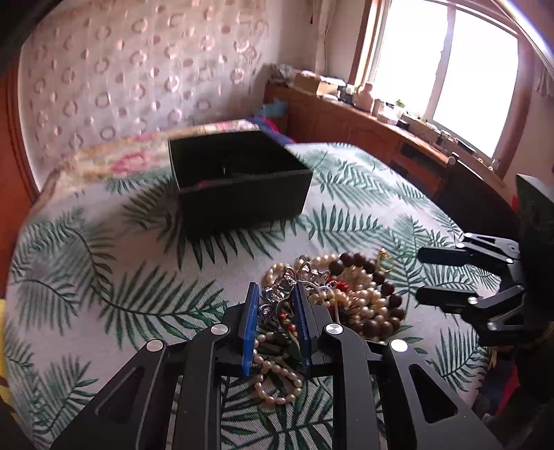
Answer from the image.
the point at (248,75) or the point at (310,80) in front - the point at (310,80)
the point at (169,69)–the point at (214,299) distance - 2.002 meters
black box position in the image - (242,200)
